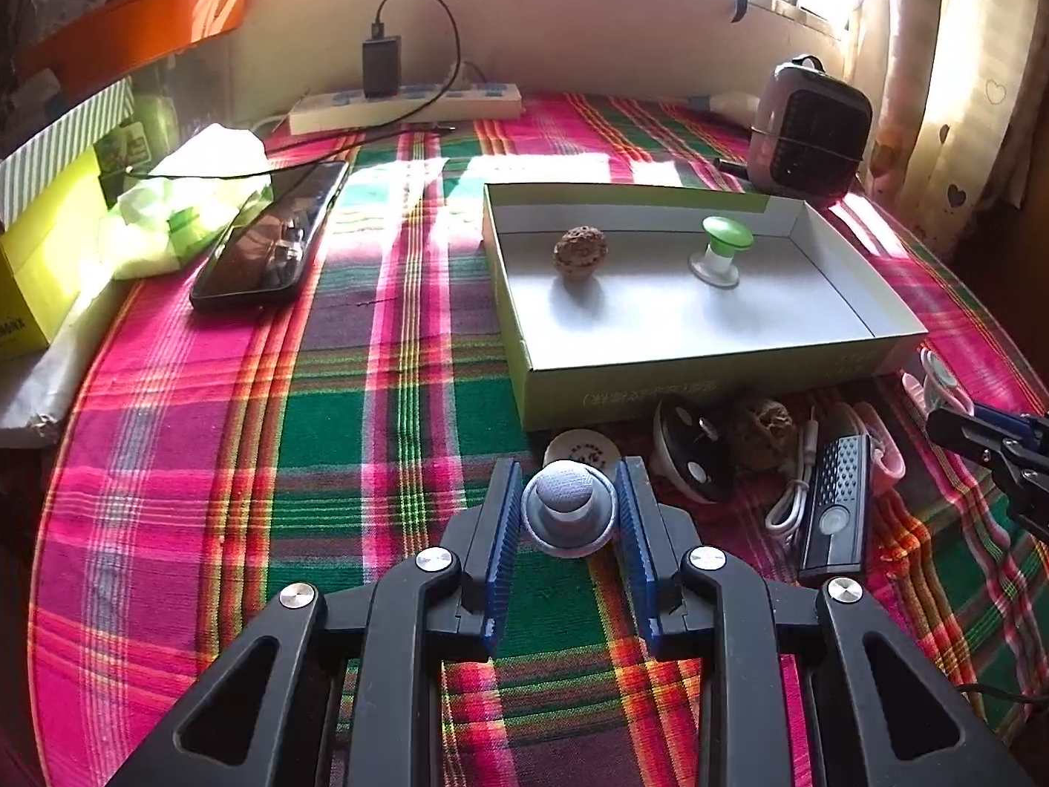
Fingers open to 2 cm. Is the walnut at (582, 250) narrow enough for them? Reply YES or NO.

NO

What depth direction, closer to the camera or farther from it, takes the box at (615, 321) to the black remote?

closer

Pretend the robot grabs the black remote and brings it to the white power strip. Does the gripper carry it left or right in the frame?

left

To be placed on the white power strip, does the box at (615, 321) have to go down or up in the frame?

up

The walnut stays put; to reach it, must the black remote move farther from the camera or closer to it?

farther

right or left: where does the white power strip have to go to get to the walnut?

right

